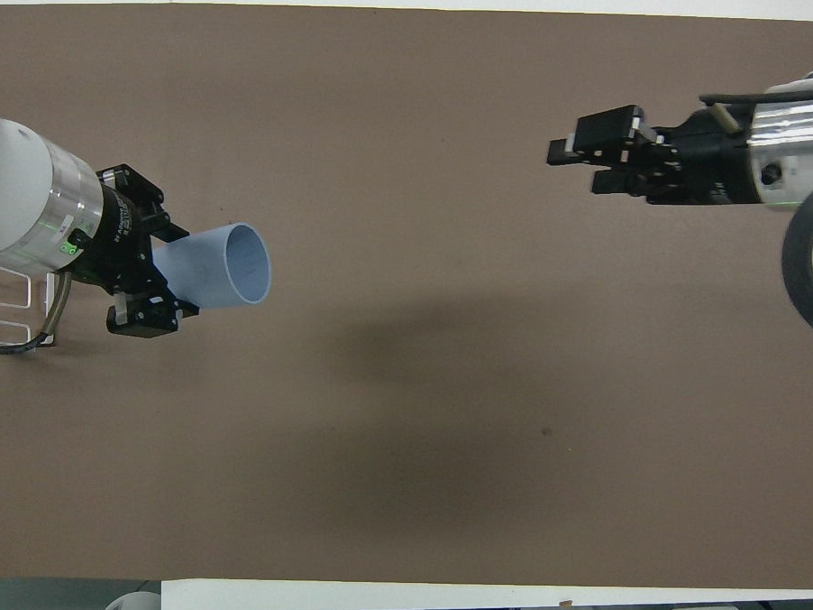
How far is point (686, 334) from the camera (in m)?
0.848
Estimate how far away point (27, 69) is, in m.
0.880
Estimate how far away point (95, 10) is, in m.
0.884
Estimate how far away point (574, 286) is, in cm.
85.3
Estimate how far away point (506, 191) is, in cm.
87.0
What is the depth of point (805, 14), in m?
0.889
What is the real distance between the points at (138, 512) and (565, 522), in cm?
56.9
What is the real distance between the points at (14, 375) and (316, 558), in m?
0.481
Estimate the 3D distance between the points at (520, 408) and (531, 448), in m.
0.055
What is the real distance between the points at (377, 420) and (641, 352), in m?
0.374
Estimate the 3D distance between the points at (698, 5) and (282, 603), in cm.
101.6
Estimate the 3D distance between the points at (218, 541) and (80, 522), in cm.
18.5
